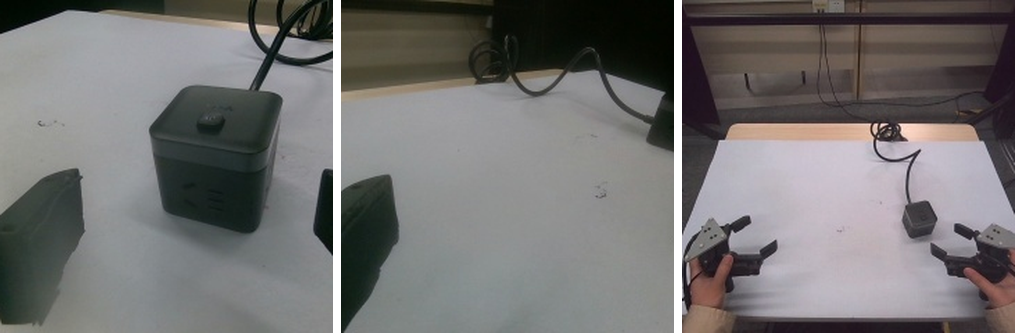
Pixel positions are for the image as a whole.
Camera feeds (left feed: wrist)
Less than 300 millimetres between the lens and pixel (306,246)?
Yes
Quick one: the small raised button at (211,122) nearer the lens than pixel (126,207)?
Yes
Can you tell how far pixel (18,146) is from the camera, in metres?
0.261
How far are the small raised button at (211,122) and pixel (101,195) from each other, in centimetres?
9.4
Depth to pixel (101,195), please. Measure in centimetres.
20.3
